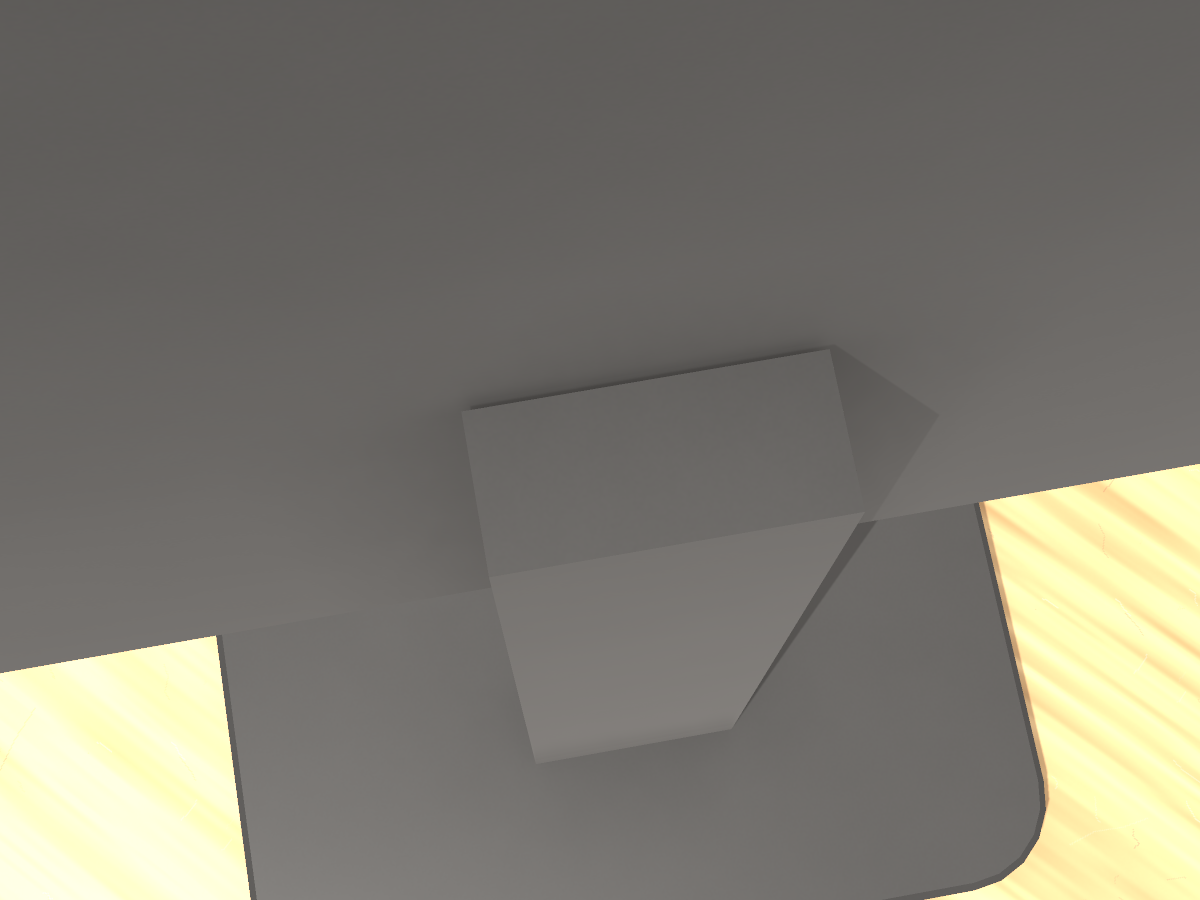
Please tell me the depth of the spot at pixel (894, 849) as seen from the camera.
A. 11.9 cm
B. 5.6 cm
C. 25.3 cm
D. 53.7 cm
D. 53.7 cm
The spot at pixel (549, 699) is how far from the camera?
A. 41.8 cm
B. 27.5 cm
A. 41.8 cm
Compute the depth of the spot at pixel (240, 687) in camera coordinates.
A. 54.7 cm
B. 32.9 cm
A. 54.7 cm
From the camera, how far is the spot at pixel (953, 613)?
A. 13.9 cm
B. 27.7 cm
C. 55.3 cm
C. 55.3 cm
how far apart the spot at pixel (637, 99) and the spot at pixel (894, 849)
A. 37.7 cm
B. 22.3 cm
A. 37.7 cm
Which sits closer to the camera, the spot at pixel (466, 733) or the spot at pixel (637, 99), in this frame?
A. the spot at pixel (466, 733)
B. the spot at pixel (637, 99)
B. the spot at pixel (637, 99)
